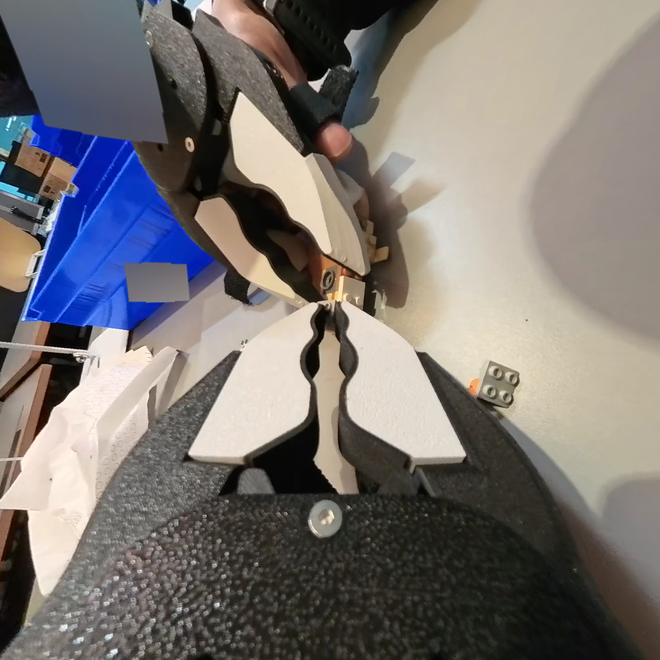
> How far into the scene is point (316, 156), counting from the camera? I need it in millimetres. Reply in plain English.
In this image, the depth of point (316, 156) is roughly 118 millimetres.
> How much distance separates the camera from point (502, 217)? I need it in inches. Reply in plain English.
In camera coordinates, point (502, 217) has a depth of 5.4 inches.
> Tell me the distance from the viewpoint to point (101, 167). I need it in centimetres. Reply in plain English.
The range from the camera to point (101, 167) is 37.4 centimetres.
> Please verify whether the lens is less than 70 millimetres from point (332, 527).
Yes
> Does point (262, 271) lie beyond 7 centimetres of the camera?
Yes
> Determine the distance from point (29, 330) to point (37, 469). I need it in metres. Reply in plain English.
The direct distance between point (29, 330) and point (37, 469) works out to 1.720 metres.
